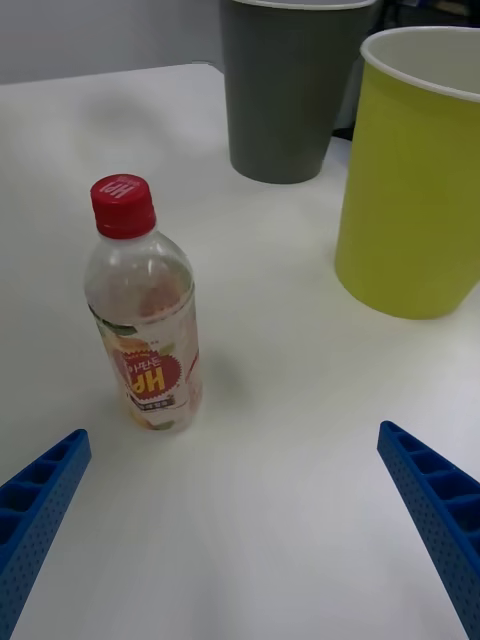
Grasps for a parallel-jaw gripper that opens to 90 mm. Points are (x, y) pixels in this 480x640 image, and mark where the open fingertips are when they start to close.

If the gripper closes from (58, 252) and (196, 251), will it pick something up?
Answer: Yes

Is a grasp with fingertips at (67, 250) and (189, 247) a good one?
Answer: Yes

